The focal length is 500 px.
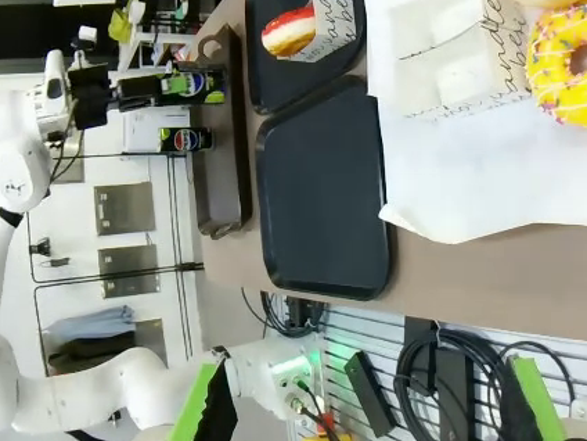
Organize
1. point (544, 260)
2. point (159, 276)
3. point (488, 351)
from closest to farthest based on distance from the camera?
point (544, 260) → point (488, 351) → point (159, 276)

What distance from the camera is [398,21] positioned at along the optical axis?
0.448 meters

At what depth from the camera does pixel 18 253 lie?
3.065 m

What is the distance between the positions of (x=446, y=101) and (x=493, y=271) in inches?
6.03

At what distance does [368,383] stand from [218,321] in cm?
260.5

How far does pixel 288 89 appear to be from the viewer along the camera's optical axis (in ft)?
2.205

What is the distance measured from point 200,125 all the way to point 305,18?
45.0cm

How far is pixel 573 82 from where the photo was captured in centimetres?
29.8

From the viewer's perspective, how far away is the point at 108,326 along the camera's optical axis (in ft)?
10.502

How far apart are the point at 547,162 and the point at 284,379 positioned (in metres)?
0.602

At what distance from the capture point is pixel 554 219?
345mm

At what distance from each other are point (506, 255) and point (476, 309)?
6.4cm

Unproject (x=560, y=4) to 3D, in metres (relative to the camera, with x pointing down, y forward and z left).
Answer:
(-0.155, 0.301, -0.185)

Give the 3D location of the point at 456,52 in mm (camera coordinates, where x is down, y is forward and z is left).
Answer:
(-145, 399, -136)

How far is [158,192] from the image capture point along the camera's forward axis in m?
3.400

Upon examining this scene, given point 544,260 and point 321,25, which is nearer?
point 544,260

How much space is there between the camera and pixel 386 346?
2.248 feet

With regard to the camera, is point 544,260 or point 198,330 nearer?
point 544,260

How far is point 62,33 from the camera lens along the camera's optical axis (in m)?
3.267

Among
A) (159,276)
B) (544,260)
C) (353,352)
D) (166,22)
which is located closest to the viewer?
(544,260)

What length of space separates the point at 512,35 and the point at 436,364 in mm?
399

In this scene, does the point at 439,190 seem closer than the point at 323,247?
Yes

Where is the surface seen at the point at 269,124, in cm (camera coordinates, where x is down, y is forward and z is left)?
(-13.9, 72.4, 3.6)
